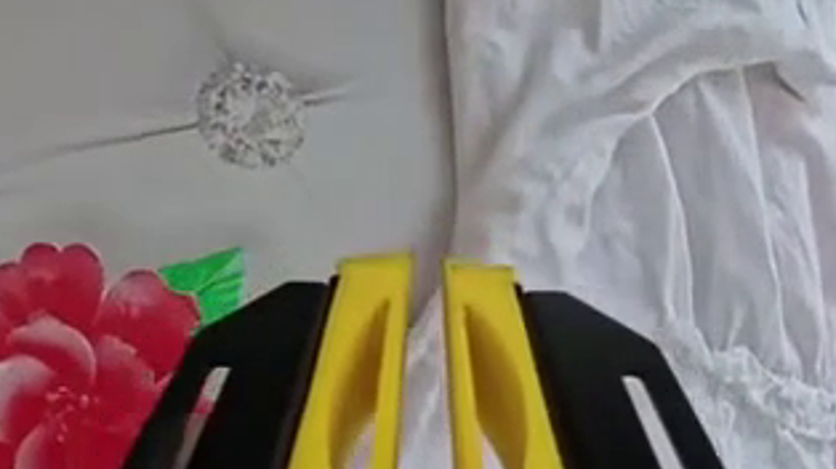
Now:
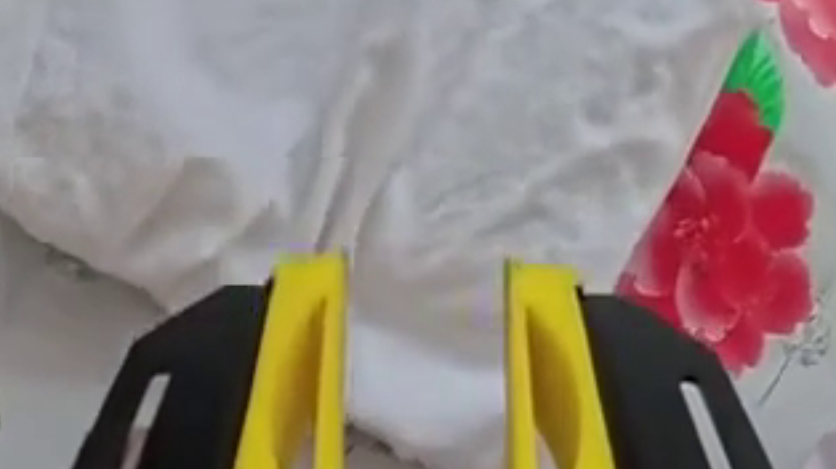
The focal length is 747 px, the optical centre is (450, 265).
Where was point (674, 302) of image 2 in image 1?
out of view
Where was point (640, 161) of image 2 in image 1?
hidden
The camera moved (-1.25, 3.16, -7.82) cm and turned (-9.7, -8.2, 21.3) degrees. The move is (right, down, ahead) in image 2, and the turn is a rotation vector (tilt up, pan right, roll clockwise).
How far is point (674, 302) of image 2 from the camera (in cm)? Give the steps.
Match in image 1: out of view, so can't triangulate
Estimated depth ≈ 41.0 cm
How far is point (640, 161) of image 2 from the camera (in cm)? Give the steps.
Match in image 1: hidden, so can't triangulate
Estimated depth ≈ 35.8 cm
